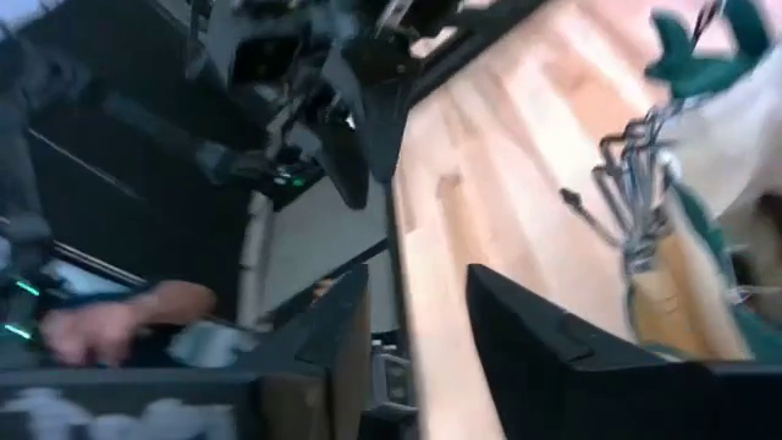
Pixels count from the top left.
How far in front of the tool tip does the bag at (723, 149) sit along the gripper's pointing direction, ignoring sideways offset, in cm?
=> approximately 8.6 centimetres
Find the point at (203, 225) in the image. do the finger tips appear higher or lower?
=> lower
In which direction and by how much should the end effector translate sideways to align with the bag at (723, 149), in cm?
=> right by 14.4 centimetres
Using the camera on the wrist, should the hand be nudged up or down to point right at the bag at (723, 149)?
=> up
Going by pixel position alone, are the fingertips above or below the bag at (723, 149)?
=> below
